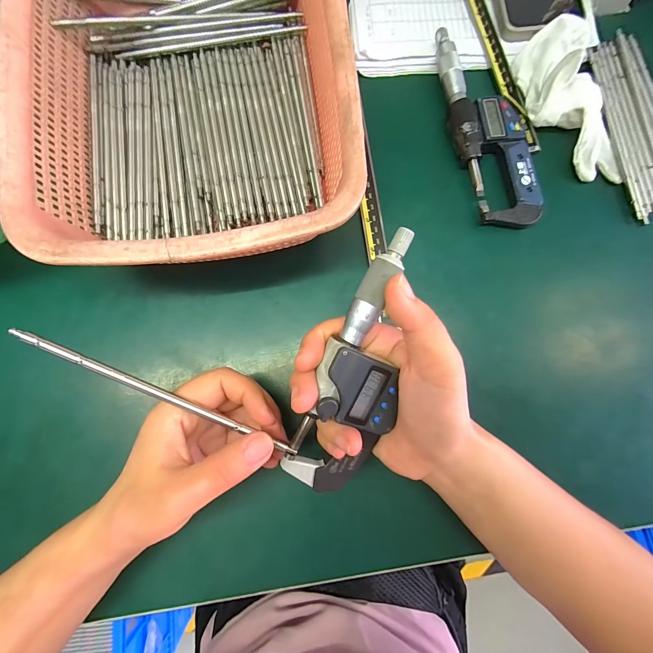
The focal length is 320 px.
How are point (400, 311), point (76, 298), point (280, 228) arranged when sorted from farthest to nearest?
point (76, 298)
point (280, 228)
point (400, 311)

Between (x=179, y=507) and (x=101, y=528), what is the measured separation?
0.050 m

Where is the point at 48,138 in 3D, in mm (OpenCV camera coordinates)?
(-192, -130, 217)

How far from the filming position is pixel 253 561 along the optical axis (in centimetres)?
22.1

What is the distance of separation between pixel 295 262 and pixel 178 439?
0.511 ft

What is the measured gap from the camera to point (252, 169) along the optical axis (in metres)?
0.250

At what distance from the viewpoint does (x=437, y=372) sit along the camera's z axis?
159 millimetres

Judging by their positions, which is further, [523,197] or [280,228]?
[523,197]

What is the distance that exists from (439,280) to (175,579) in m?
0.299

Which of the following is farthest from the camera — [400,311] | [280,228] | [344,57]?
[344,57]

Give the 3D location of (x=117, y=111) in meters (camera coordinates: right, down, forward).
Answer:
(-0.170, -0.174, 0.255)

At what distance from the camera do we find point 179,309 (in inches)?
10.20

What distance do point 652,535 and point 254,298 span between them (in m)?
1.026

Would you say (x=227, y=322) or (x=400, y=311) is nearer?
(x=400, y=311)

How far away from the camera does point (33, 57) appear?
21.5 centimetres

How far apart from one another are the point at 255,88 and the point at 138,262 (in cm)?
18.6

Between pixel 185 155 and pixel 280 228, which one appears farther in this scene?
pixel 185 155

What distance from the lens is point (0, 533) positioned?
0.725ft

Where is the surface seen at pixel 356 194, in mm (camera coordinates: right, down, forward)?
(18, -79, 190)

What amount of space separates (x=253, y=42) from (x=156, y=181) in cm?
15.1

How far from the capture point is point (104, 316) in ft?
0.838

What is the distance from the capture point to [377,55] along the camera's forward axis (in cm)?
28.3

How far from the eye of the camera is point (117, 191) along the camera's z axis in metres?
0.245
